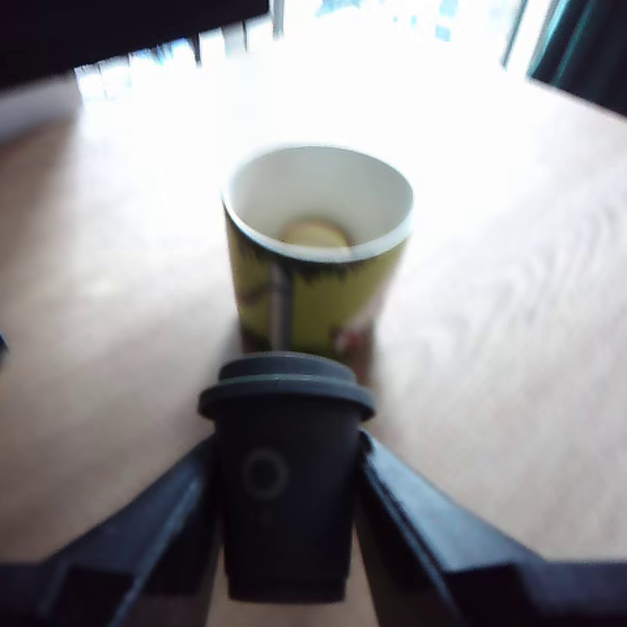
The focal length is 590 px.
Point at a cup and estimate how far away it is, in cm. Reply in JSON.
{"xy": [288, 412], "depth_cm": 10.9}
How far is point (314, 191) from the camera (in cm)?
29.6
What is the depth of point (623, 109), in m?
1.028
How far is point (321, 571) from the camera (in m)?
0.106
